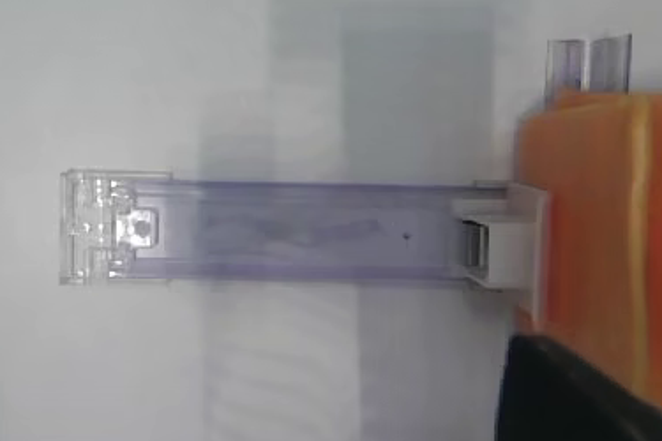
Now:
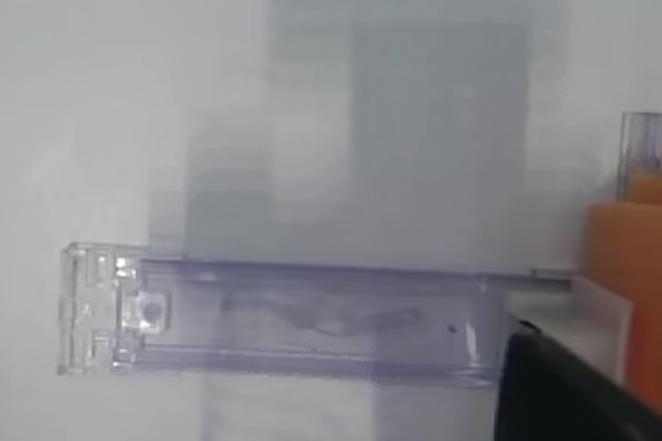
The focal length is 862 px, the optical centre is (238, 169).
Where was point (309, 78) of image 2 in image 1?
[275, 18]
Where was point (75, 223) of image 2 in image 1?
[73, 151]
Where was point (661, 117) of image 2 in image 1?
[579, 43]
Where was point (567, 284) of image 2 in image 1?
[503, 191]
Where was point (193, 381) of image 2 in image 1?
[180, 289]
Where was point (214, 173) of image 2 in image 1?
[194, 104]
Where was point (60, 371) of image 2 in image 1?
[63, 281]
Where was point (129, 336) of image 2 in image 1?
[123, 249]
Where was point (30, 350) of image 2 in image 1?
[37, 265]
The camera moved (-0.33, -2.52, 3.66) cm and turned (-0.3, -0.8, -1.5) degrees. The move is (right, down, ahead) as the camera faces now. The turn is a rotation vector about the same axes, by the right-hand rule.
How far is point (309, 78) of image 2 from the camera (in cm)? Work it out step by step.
In image 1: (275, 18)
Lens distortion: small
Without the rotation = (275, 18) rotated by (0.3, 0.8, 1.5) degrees = (291, 14)
Shift in y = 14 - 78 = -64 px
Pixels from centre = 14 - 169 = -155 px
Depth = (focal length × move down - pixels from centre × move ahead) / shift = (862 × (-2.52) - (-155) × 3.66) / (-64) = (-2172.24 - (-567.3)) / (-64) = -1604.94 / (-64) = 25.1 cm
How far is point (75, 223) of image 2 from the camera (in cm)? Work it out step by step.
In image 1: (73, 151)
Lens distortion: small
Without the rotation = (73, 151) rotated by (0.3, 0.8, 1.5) degrees = (86, 142)
Shift in y = 142 - 223 = -81 px
Pixels from centre = 142 - 169 = -27 px
Depth = (focal length × move down - pixels from centre × move ahead) / shift = (862 × (-2.52) - (-27) × 3.66) / (-81) = (-2172.24 - (-98.82)) / (-81) = -2073.42 / (-81) = 25.6 cm
